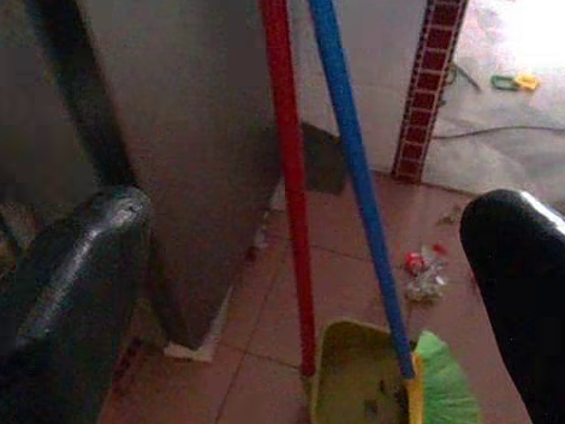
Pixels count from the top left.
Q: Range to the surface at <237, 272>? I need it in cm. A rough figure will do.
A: about 102 cm
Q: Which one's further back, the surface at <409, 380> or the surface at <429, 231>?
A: the surface at <429, 231>
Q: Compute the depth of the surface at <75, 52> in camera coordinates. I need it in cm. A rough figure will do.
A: about 45 cm
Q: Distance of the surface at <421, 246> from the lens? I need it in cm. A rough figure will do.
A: about 114 cm
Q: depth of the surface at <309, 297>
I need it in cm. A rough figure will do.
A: about 67 cm
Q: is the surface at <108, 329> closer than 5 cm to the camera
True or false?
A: false
